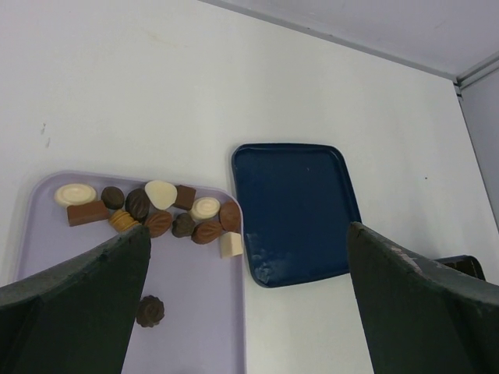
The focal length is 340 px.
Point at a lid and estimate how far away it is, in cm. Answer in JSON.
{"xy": [297, 210], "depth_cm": 45.5}
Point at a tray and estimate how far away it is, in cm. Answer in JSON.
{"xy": [204, 312], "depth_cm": 36.1}
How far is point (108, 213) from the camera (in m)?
0.339
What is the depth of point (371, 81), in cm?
62.2
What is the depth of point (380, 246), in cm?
11.1
